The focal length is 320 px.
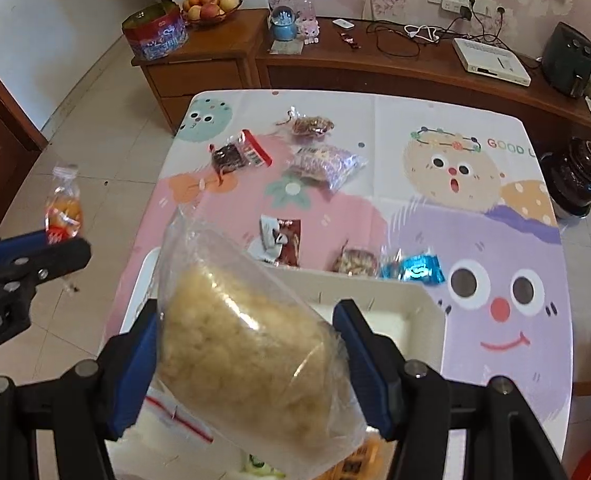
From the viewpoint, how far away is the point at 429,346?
0.957 feet

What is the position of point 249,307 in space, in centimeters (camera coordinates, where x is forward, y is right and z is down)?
(9.6, -1.4, 2.1)

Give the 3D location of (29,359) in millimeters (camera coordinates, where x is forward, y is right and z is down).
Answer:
(952, -1103, 544)

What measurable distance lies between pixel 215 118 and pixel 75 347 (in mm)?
1054

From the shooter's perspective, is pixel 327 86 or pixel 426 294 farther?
pixel 327 86

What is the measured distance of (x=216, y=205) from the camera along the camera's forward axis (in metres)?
0.45

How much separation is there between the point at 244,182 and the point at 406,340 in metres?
0.31

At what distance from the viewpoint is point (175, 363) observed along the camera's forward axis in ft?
0.32

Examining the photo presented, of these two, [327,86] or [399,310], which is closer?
[399,310]

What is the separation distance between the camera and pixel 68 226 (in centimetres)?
14.5

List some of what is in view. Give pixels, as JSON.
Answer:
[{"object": "clear puffed-snack bag", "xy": [248, 343]}]

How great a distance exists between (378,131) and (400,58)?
0.83 meters

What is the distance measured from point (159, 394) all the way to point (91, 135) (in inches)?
71.13

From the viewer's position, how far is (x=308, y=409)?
96 mm

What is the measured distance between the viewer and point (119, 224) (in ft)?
4.03

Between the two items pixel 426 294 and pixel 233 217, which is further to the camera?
pixel 233 217

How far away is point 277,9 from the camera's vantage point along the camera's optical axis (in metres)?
1.07

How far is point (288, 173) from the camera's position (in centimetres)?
46.6
